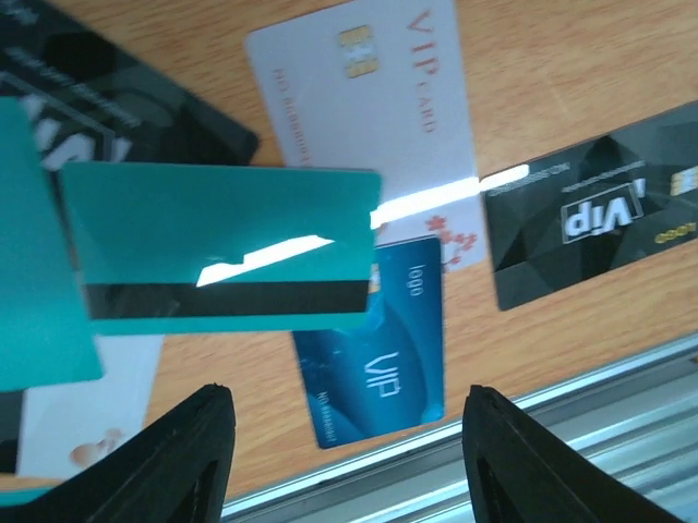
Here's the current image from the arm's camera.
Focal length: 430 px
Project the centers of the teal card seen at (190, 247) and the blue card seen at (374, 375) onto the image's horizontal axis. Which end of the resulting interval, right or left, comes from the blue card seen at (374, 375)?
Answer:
Right.
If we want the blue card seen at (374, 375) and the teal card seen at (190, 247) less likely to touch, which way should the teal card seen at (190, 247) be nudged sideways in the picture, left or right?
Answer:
Left.
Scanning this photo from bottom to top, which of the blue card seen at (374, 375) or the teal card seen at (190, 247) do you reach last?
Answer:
The teal card.
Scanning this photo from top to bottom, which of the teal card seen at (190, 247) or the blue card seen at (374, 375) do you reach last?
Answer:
The blue card.
